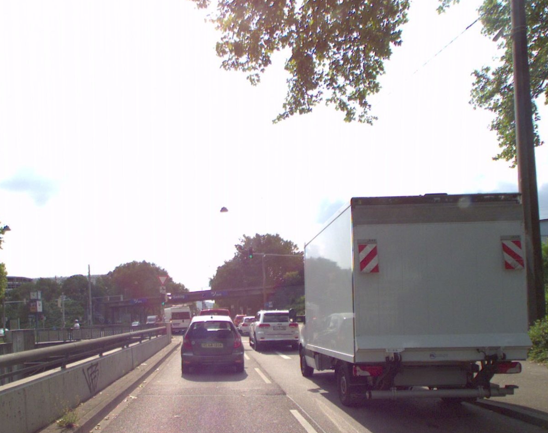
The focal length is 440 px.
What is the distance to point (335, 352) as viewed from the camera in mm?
7109

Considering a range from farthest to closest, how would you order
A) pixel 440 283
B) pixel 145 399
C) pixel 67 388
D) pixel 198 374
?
pixel 198 374 > pixel 145 399 > pixel 440 283 > pixel 67 388

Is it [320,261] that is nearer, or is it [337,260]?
[337,260]

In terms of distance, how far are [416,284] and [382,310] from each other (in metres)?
0.62

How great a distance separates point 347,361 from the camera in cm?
729

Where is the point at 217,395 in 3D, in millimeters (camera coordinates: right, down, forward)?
(-1080, 3398, 8081)

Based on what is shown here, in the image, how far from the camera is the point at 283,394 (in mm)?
8193

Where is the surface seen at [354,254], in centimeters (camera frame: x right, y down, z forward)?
(115, 58, 691)

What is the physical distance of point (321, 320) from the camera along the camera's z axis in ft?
26.5

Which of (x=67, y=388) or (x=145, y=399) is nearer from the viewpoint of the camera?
(x=67, y=388)

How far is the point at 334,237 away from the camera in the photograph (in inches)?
291

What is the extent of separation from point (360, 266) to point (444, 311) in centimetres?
137

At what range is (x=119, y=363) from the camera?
9.52 metres

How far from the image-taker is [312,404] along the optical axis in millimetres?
7316

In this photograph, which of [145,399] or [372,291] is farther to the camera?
[145,399]

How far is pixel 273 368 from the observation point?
41.1ft

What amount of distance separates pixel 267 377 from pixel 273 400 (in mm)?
2937

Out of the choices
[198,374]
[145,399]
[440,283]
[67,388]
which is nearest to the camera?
[67,388]

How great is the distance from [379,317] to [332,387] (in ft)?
6.90

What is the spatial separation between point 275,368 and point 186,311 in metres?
27.6

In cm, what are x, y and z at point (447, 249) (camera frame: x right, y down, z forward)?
(248, 52, 705)

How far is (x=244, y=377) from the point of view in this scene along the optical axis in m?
10.6

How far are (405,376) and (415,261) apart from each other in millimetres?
1738
